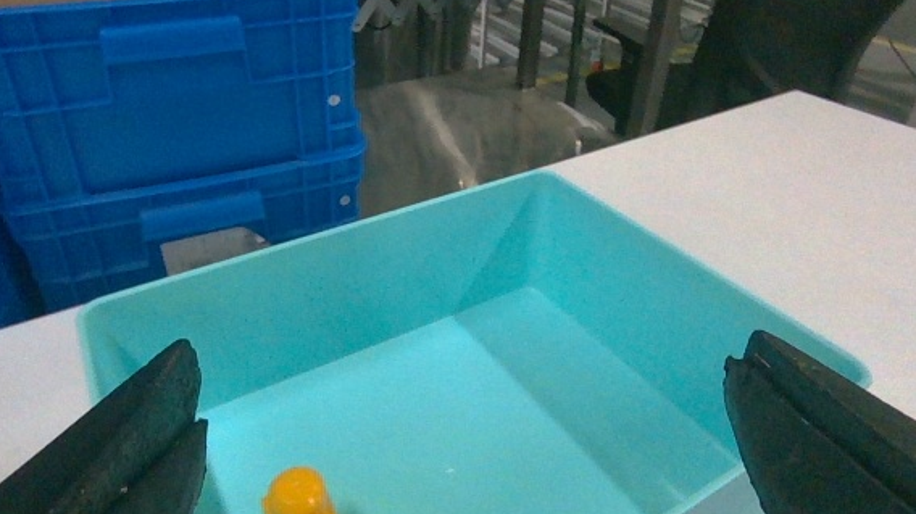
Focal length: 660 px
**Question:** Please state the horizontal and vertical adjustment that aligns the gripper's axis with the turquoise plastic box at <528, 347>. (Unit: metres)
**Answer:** right by 0.070 m, down by 0.249 m

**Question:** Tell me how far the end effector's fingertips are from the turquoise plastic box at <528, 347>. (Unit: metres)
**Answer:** 0.370 m

